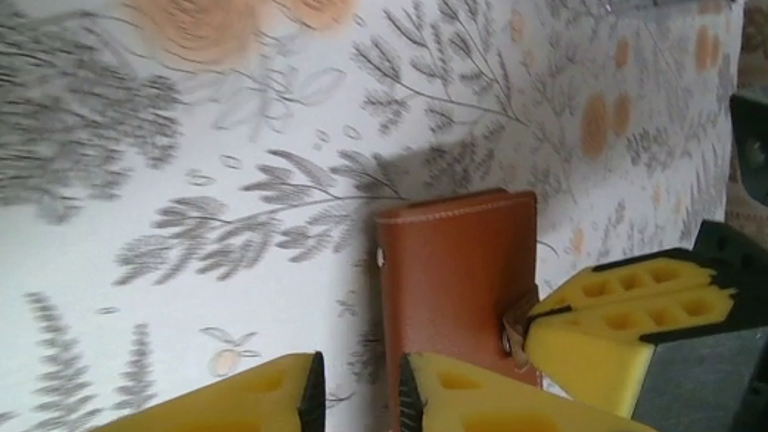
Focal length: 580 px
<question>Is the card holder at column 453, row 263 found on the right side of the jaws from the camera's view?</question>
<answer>yes</answer>
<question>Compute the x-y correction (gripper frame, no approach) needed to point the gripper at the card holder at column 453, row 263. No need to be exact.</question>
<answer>3 centimeters right / 4 centimeters down.</answer>
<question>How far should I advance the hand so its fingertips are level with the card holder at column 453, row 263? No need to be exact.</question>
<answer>9 centimeters forward.</answer>
